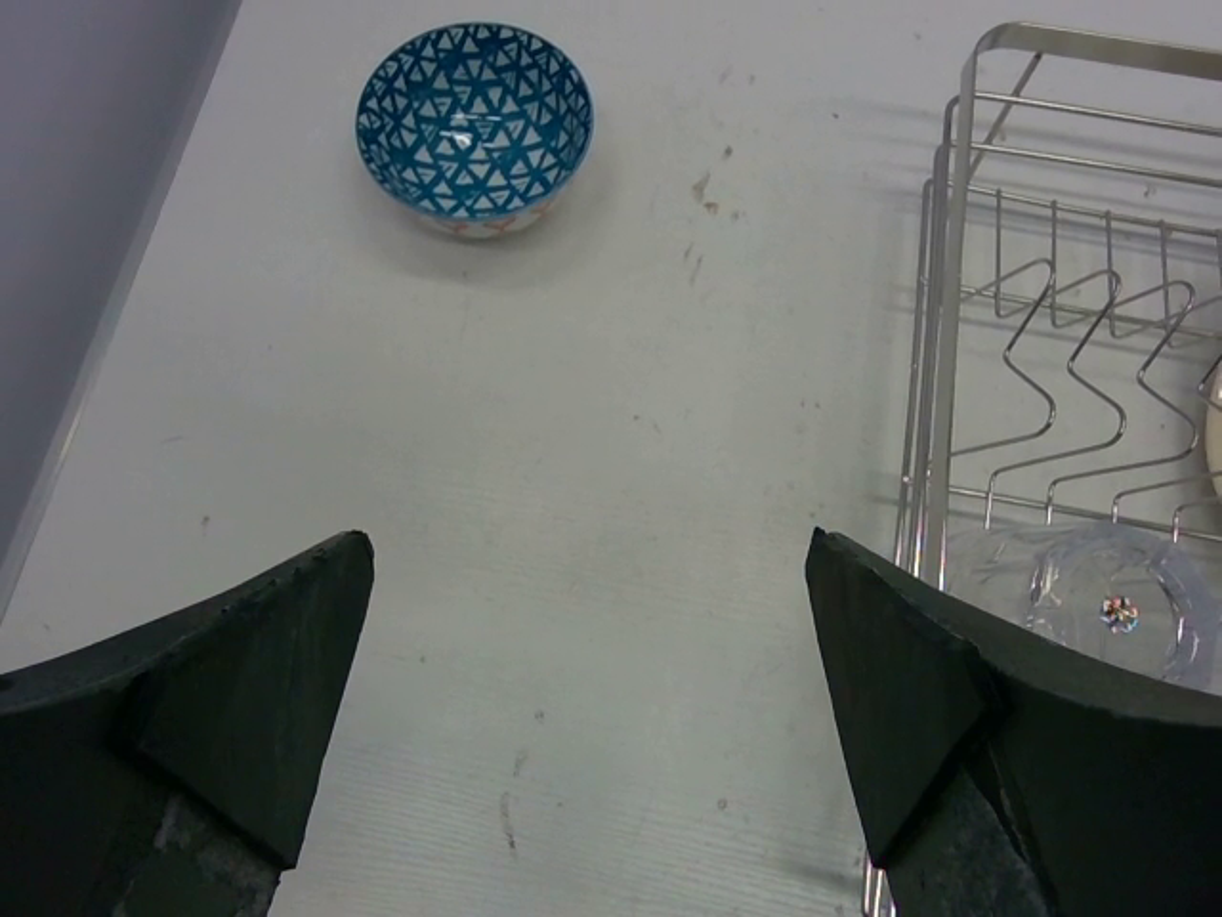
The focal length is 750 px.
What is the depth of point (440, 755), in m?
0.343
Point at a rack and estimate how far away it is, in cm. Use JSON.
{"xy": [1037, 371], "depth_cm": 39.4}
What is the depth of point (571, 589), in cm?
36.3
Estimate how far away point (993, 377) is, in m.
0.392
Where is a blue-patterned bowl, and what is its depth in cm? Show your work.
Position in the image: (478, 113)
Edges: (385, 59), (564, 184)
Span in the image = √((564 - 385)² + (184 - 59)²) = 218 px
True span ≈ 10.8 cm
Depth = focal length × true span / span in the image = 750 × 10.8 / 218 = 37.2 cm
